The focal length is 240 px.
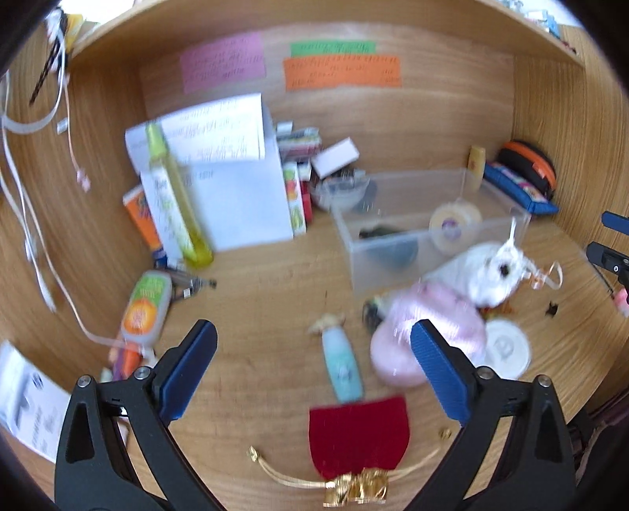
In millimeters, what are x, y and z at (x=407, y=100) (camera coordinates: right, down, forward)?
(175, -289, 365)

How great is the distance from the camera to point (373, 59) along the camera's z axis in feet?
1.026

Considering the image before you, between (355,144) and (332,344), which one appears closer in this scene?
(332,344)

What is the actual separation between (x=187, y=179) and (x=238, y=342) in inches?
9.13

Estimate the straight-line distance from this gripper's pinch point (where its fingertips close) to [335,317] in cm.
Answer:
10.9

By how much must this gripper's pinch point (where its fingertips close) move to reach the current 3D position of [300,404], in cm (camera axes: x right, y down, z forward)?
(-1.2, 9.2, 4.5)

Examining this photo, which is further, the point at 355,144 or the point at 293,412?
the point at 355,144

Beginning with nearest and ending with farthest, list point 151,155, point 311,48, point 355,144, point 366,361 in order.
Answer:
1. point 366,361
2. point 151,155
3. point 311,48
4. point 355,144

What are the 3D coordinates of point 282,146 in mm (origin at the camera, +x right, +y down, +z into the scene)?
(-43, -144, 299)

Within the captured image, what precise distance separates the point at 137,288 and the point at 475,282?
383 mm

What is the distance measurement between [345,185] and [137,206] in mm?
315

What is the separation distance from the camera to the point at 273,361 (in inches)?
8.35

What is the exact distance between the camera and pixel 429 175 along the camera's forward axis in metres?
0.345

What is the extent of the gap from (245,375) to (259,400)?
0.030 m

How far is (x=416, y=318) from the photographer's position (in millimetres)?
138

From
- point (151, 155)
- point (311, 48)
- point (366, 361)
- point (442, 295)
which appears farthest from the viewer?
point (311, 48)

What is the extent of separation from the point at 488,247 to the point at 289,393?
0.223 meters

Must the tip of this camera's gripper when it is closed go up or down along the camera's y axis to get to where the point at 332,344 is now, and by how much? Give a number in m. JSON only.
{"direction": "down", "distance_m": 0.046}

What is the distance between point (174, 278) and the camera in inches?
11.91

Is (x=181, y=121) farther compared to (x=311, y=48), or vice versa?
(x=311, y=48)

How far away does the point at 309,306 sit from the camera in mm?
262

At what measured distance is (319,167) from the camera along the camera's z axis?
0.361 meters

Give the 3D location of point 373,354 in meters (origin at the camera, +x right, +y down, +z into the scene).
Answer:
(0.047, 0.080, 0.178)

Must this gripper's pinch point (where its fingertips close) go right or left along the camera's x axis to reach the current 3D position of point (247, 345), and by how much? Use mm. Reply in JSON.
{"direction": "left", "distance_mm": 68}

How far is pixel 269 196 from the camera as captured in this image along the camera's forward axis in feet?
1.073

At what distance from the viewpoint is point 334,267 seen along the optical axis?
0.308m

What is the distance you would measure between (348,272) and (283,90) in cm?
31.9
